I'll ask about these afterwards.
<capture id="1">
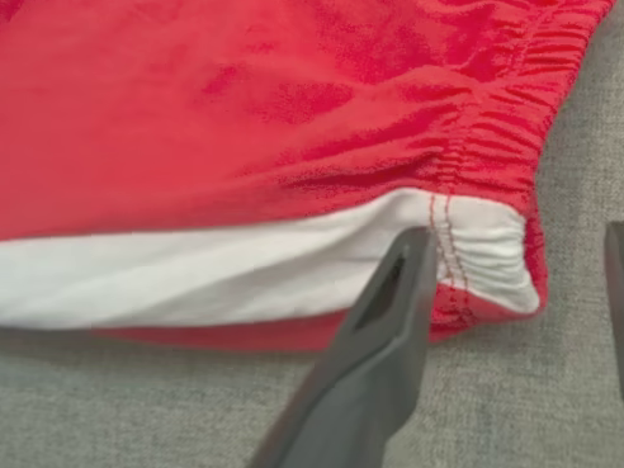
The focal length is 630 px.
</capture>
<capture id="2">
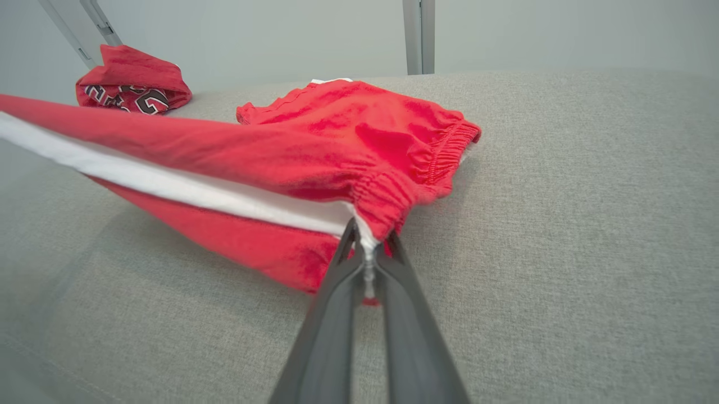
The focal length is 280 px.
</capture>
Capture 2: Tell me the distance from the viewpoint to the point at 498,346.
Roughly 13.9 centimeters.
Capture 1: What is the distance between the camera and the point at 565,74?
Roughly 12.8 centimeters.
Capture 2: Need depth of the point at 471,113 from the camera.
Roughly 28.0 centimeters.
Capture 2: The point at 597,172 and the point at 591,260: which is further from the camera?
The point at 597,172.
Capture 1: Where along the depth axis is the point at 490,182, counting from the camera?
Roughly 11.4 centimeters.
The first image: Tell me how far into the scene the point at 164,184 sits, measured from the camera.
Roughly 18.4 centimeters.
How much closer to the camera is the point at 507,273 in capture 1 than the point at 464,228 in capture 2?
7.6 centimeters.
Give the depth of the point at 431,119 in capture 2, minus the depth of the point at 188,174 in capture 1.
2.9 centimeters.
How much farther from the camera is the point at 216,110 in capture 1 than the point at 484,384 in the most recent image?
5.7 centimeters.
